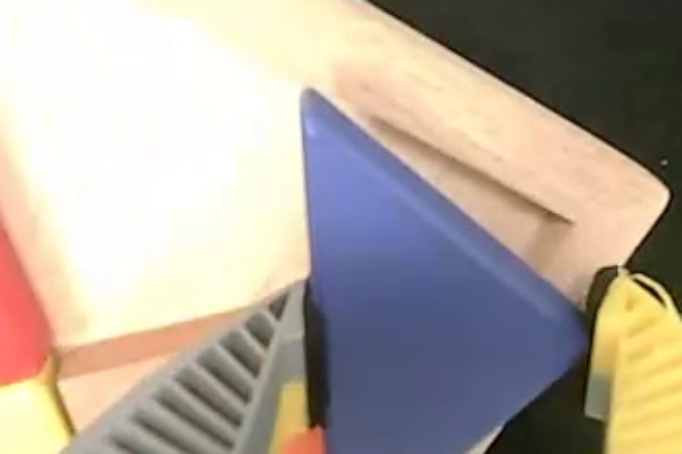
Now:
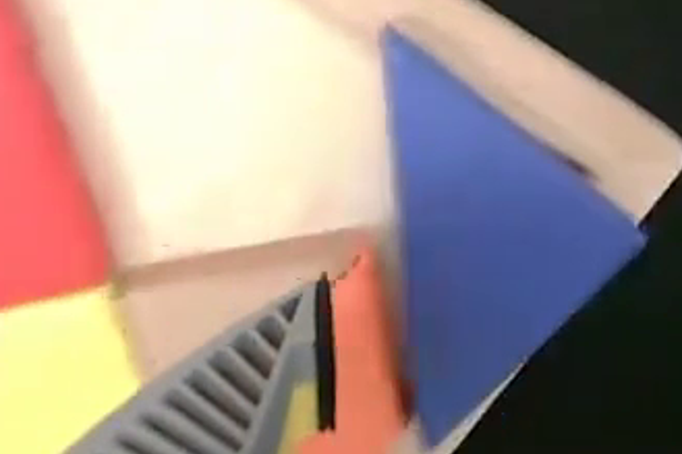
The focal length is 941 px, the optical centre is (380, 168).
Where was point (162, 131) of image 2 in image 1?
[99, 198]
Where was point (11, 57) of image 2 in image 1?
out of view
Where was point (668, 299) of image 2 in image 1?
hidden
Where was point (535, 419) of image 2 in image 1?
out of view
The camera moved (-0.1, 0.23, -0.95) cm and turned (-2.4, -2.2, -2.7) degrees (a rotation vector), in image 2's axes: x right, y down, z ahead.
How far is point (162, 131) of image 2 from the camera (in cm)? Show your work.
In image 1: (99, 198)
Lens distortion: small
With the camera's turn undone = (99, 198) rotated by (2.4, 2.2, 2.7) degrees = (138, 146)
Disparity in x = 138 - 162 = -24 px
Pixels from centre = 138 - 380 = -242 px
Depth = (focal length · move right - pixels from centre · move ahead) / disparity = (941 · (-0.1) - (-242) · (-0.95)) / (-24) = (-94.1 - 229.9) / (-24) = -324 / (-24) = 13.5 cm
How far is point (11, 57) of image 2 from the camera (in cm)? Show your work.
In image 1: out of view, so can't triangulate
Estimated depth ≈ 12.2 cm
